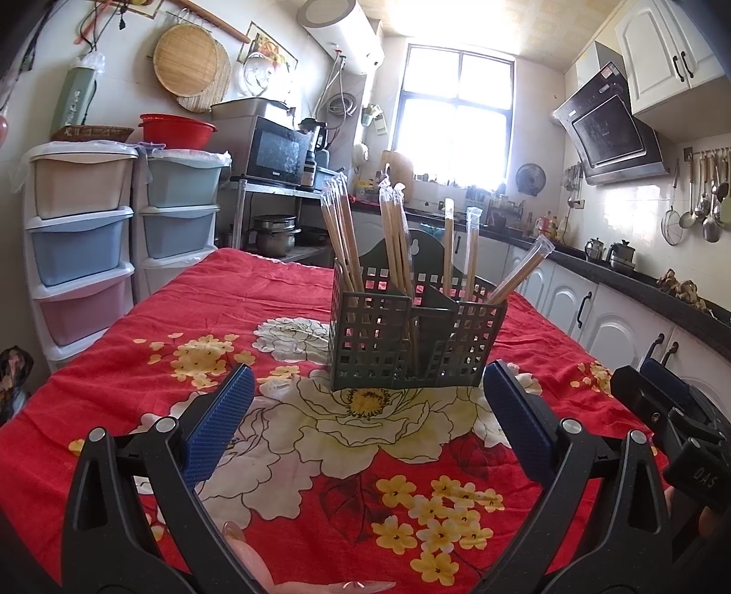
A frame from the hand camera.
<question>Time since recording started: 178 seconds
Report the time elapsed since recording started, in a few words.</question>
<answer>178 seconds</answer>
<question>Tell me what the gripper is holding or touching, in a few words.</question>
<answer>Nothing; its jaws are open.</answer>
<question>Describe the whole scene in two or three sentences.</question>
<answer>A kitchen is seen from behind an open two-jawed gripper, with a table covered in a red floral cloth in front. A dark perforated holder with wrapped wooden sticks stands on the table. Around it are stacked plastic drawers, a microwave on a rack, a bright window, a range hood and white cabinets with a dark countertop.</answer>
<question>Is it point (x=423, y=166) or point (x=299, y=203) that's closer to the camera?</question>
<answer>Should be point (x=299, y=203).</answer>
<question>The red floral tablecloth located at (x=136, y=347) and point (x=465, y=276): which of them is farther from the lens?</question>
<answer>I think point (x=465, y=276).</answer>
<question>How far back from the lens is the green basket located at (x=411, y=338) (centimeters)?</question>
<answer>26.6 centimetres.</answer>
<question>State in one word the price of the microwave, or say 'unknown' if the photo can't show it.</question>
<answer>Unknown</answer>
